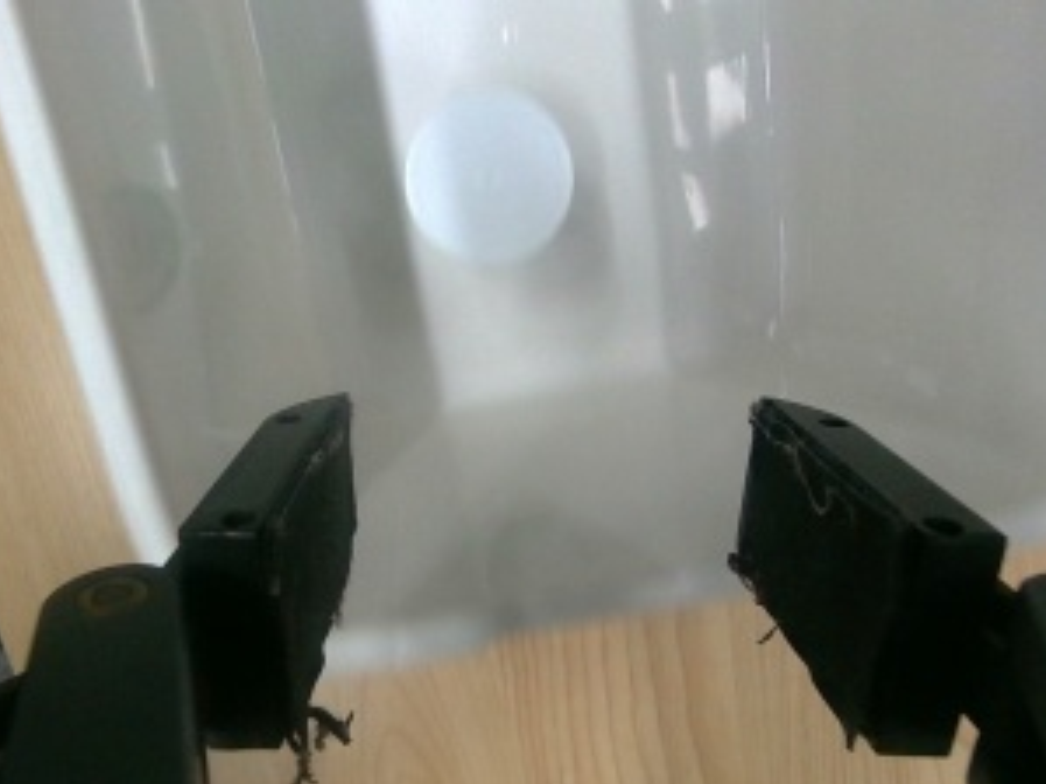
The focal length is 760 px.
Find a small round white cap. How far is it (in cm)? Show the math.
Pixel: (488, 173)
Edge pixels: (404, 175), (571, 175)
Apparent size = 571 - 404 = 167 px
Physical size: about 4.9 cm
Depth = focal length * physical size / apparent size = 760 * 4.9 / 167 = 22.3 cm
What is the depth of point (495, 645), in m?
0.277
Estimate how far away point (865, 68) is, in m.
0.224
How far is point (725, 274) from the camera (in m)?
0.245
